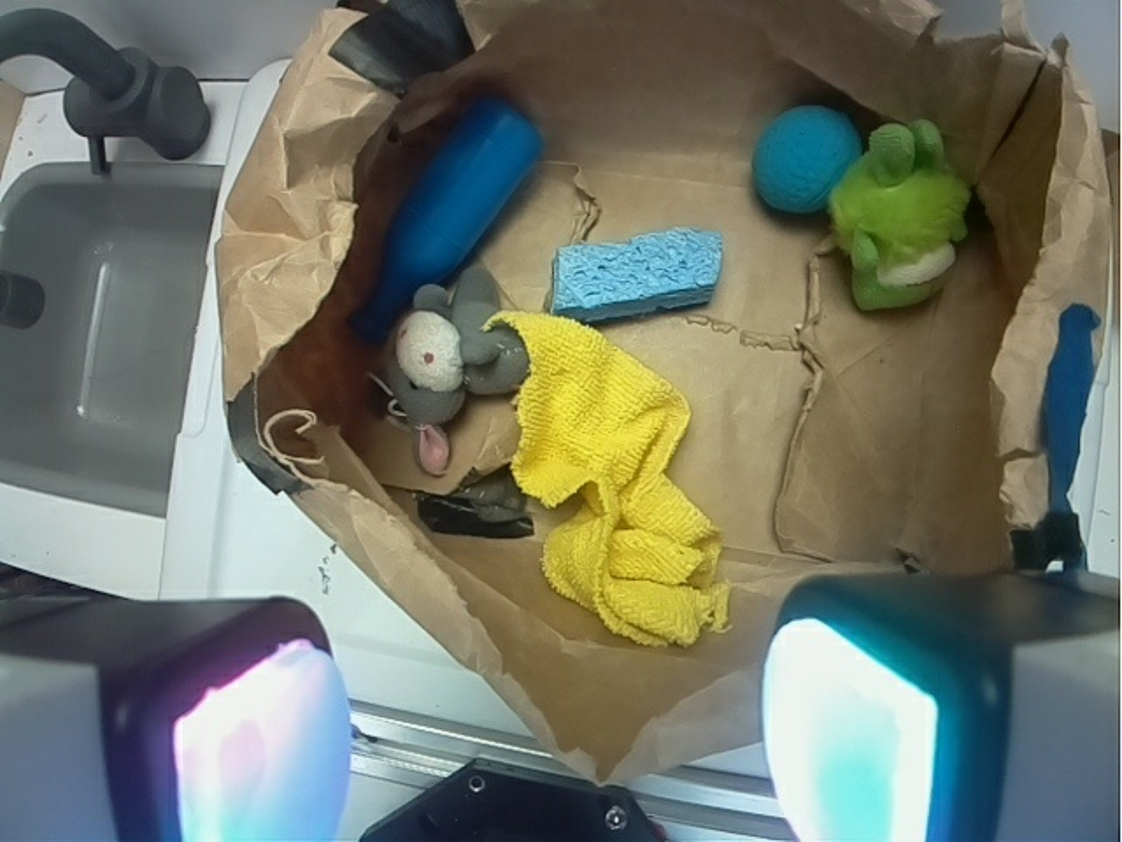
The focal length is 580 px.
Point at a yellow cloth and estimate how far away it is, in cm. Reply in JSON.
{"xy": [610, 474], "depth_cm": 21.7}
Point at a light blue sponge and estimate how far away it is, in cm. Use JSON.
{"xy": [635, 272], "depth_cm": 22.1}
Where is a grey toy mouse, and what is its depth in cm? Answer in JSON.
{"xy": [440, 355], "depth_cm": 20.6}
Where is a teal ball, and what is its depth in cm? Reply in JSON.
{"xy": [805, 156], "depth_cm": 20.8}
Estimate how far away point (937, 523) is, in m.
0.205
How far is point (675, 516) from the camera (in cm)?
20.3
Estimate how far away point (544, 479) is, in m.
0.213
